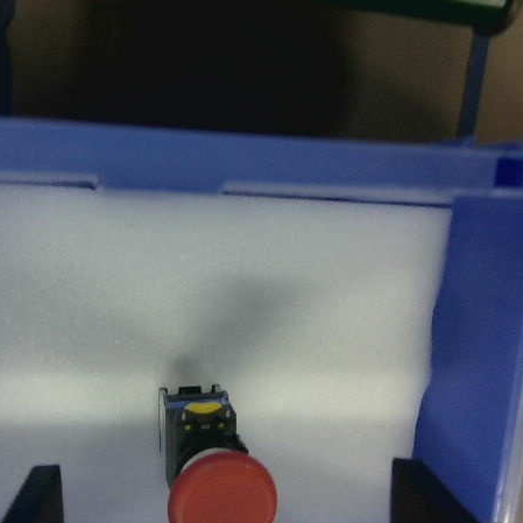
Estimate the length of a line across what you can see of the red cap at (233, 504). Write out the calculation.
Physical span ~ 3.8 cm
Edge pixels: (168, 504), (276, 504)
Span in the image = 276 - 168 = 108 px
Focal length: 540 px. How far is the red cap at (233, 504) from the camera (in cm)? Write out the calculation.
Depth = focal length * physical span / span in the image = 540 * 3.8 / 108 = 19.0 cm
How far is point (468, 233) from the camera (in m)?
0.251
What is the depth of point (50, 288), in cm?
24.0
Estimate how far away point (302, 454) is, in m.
0.269
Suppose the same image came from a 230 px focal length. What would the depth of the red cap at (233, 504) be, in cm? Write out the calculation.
Depth = focal length * physical span / span in the image = 230 * 3.8 / 108 = 8.1 cm
